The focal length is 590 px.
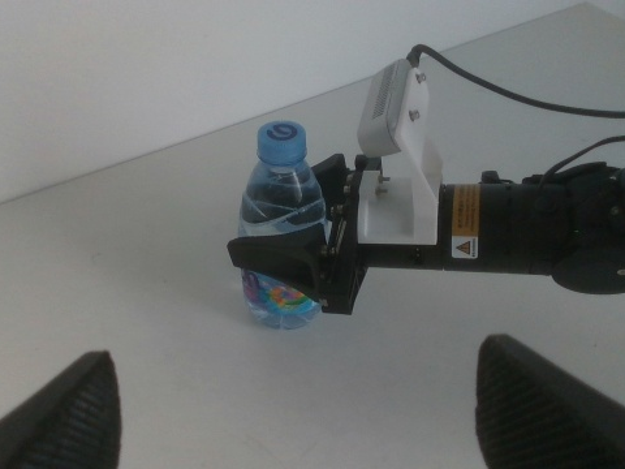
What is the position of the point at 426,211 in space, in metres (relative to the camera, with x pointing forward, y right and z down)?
(0.341, 0.065, -0.013)

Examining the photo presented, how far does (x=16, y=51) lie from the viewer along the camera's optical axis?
1.624 ft

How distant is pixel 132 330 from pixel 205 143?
25.1 centimetres

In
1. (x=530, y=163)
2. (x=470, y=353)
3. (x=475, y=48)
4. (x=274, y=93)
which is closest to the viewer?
(x=470, y=353)

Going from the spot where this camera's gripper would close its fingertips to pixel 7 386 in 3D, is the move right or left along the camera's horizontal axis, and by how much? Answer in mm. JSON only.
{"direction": "left", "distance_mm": 229}

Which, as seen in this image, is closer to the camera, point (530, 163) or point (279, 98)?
point (530, 163)

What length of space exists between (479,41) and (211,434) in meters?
0.59

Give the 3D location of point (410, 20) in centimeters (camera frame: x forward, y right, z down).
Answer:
(69.2, 11.3, -24.8)

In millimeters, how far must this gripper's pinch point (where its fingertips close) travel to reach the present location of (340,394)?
318

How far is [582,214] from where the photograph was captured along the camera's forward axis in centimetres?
32.9

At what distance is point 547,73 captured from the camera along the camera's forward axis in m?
0.70

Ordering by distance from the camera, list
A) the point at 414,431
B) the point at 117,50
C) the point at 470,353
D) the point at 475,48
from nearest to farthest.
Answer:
the point at 414,431 < the point at 470,353 < the point at 117,50 < the point at 475,48

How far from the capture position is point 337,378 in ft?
1.43

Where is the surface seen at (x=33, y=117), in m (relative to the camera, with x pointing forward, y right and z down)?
(0.542, -0.261, -0.109)

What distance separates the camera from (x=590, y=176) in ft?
1.10

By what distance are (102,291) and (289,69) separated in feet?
1.04

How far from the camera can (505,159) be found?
601mm

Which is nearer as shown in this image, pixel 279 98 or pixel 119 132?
pixel 119 132

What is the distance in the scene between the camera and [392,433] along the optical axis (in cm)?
40.4

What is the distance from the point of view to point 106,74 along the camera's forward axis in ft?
1.81

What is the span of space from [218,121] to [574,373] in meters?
0.43

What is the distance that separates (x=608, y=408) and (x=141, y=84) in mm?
558

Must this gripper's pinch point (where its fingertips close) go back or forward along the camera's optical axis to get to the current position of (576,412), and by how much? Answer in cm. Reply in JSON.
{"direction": "back", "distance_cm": 3.2}

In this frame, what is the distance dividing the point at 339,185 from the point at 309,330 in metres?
0.12

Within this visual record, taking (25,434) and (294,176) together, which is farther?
(294,176)

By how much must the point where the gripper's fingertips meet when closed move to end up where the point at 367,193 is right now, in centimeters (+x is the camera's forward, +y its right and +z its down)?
(24.1, 3.5, -5.6)

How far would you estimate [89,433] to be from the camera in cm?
9.8
